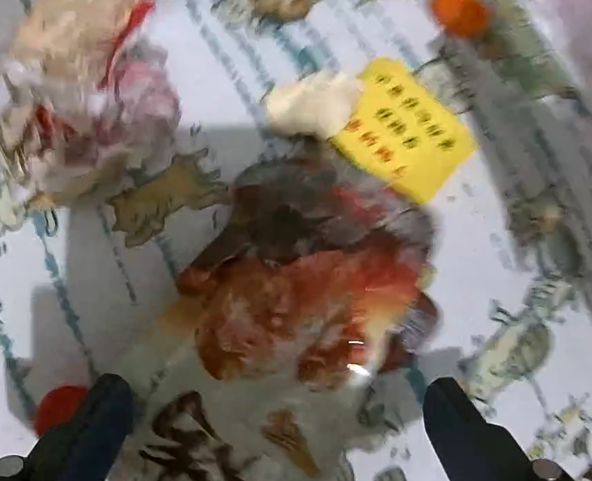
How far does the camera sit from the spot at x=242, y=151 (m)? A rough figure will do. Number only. 0.16
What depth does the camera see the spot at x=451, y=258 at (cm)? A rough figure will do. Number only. 16
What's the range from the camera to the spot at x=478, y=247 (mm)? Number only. 165
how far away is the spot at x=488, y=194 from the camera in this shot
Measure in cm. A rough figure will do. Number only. 17
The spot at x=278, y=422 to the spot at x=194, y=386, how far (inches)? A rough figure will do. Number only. 1
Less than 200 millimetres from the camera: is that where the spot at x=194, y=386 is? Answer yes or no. yes
